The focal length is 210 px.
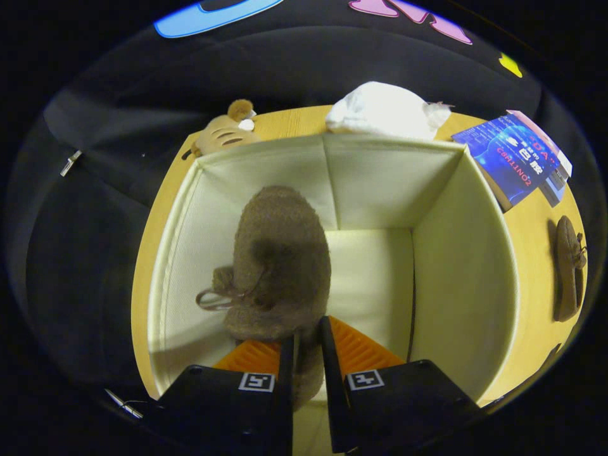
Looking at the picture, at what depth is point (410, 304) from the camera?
210 millimetres

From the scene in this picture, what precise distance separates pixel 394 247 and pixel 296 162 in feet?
0.58

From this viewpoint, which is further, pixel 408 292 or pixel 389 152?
pixel 408 292

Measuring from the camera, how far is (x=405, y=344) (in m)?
0.19

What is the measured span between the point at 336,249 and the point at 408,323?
142mm

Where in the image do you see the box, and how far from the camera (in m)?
(466, 266), 0.109 m

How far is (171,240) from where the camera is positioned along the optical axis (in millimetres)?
114

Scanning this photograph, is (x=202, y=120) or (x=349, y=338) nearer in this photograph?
(x=349, y=338)

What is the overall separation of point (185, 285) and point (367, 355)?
11.8 centimetres

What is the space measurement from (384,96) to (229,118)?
1.067ft

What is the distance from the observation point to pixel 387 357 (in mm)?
74

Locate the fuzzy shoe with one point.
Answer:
(279, 259)

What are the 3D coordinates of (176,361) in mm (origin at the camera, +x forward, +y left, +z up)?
(85, 82, -96)

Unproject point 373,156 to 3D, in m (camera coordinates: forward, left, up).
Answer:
(0.124, -0.046, 0.054)

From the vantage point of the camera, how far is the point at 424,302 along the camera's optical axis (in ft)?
0.59

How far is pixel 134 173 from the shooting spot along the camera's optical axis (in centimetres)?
56.0

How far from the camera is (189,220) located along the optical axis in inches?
5.09

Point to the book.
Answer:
(514, 158)

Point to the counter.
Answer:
(536, 253)

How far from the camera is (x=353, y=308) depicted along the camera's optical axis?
22.6 cm

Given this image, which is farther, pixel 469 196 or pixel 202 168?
pixel 202 168
